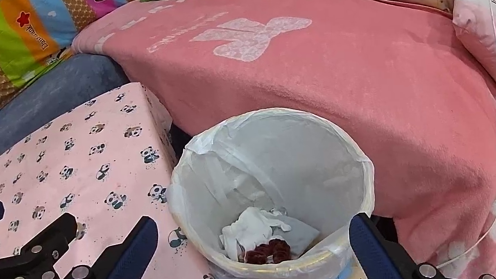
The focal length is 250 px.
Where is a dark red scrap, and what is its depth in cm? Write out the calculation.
Location: (269, 250)
Edge pixels: (243, 256), (290, 248)
Size in the image = √((290 - 243)² + (256 - 248)²) = 48 px
Real size ≈ 8.0 cm
Depth = focal length · real size / size in the image = 250 · 8.0 / 48 = 41.7 cm
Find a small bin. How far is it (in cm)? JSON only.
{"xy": [272, 187], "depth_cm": 47.6}
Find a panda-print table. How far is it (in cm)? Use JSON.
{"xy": [89, 163], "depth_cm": 36.1}
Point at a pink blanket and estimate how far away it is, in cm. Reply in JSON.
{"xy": [334, 89], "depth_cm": 36.5}
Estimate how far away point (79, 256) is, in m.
0.247
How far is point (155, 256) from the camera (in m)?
0.248
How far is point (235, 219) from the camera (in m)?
0.454
